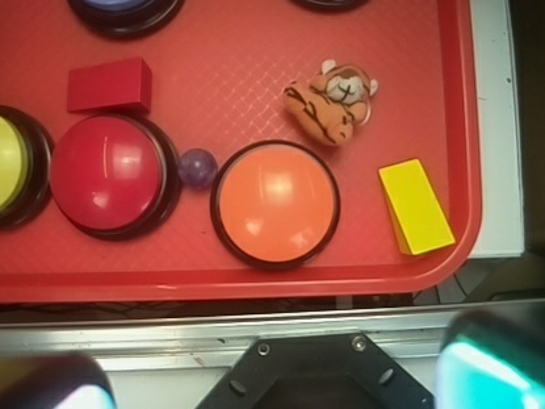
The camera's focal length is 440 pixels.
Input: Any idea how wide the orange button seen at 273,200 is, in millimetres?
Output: 81 millimetres.
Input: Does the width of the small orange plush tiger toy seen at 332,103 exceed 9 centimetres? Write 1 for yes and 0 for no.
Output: 0
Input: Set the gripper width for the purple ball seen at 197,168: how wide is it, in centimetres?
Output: 2.5 centimetres.
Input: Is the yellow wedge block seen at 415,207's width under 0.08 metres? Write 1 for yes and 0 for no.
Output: 1
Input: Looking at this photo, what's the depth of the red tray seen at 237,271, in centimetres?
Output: 29.7 centimetres.
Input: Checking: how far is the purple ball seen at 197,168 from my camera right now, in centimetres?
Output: 28.2 centimetres.
